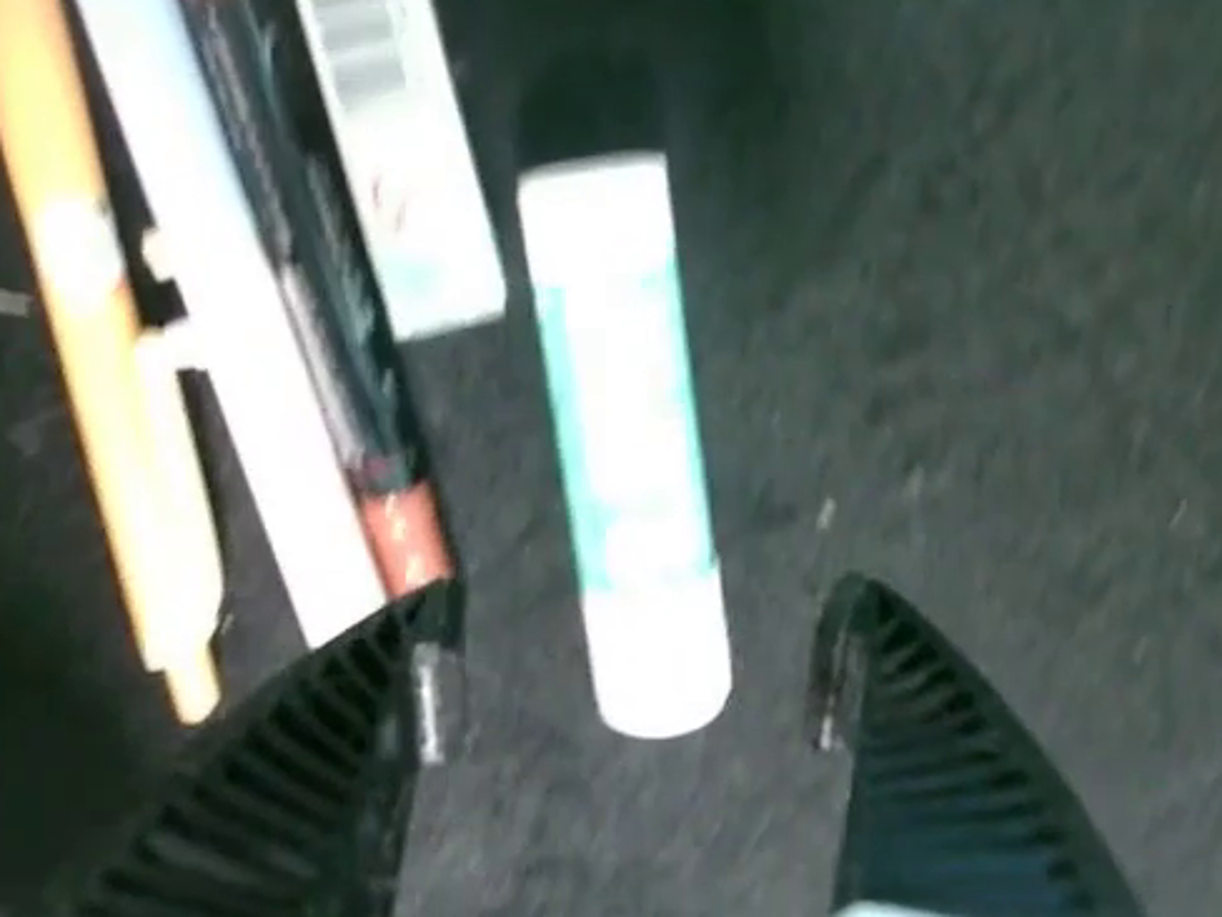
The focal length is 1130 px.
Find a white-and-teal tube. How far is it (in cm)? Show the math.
Pixel: (627, 424)
Opposite edges: (589, 158), (665, 737)
Apparent size = √((665 − 589)² + (737 − 158)²) = 584 px
Real size ≈ 9.3 cm
Distance = focal length × real size ÷ apparent size = 1130 × 9.3 ÷ 584 = 18.0 cm
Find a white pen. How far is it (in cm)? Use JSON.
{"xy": [201, 274], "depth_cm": 16.0}
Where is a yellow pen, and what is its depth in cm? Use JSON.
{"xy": [78, 274], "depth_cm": 15.9}
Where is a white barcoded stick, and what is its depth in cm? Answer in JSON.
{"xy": [381, 73], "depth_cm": 15.6}
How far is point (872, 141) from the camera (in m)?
0.168
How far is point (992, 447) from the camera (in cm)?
18.2
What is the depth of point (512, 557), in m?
0.180
